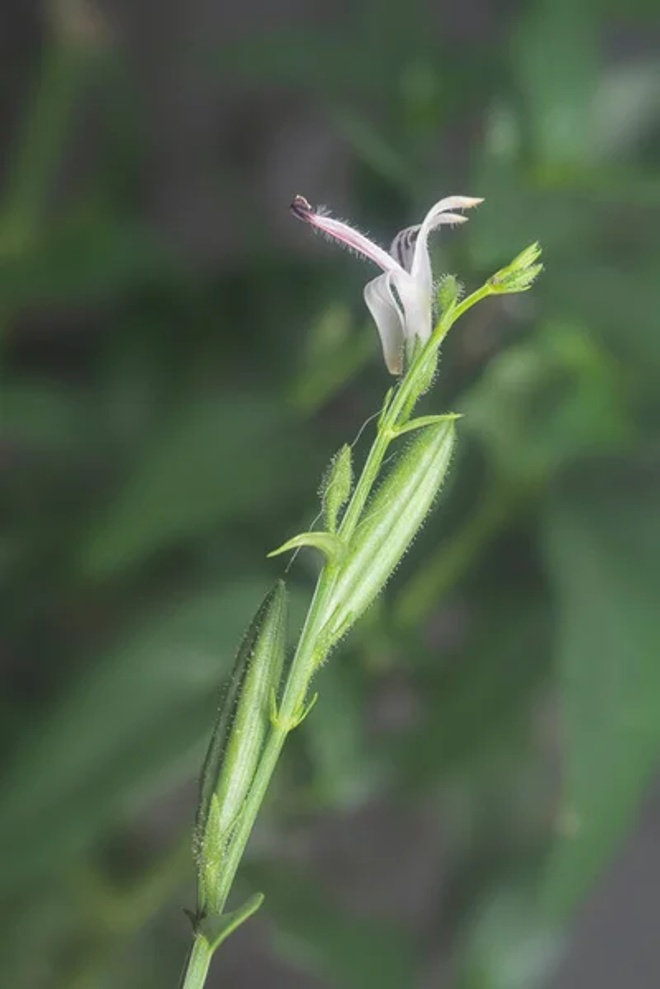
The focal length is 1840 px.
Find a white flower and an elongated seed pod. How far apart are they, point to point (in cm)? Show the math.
White flower: pixel (400, 272), depth: about 12.6 cm
Elongated seed pod: pixel (243, 716), depth: about 11.9 cm
Difference across the image: about 3.1 cm
Depth difference = 12.6 - 11.9 = 0.7 cm
Total distance = sqrt(difference across the image^2 + depth difference^2) = sqrt(3.1^2 + 0.7^2) = 3.2 cm
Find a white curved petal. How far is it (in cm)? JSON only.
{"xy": [386, 320], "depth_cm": 12.7}
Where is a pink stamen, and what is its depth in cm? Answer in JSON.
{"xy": [344, 234], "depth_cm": 12.6}
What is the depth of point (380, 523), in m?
0.122
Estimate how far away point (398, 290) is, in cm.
12.7
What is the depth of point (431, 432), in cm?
12.3
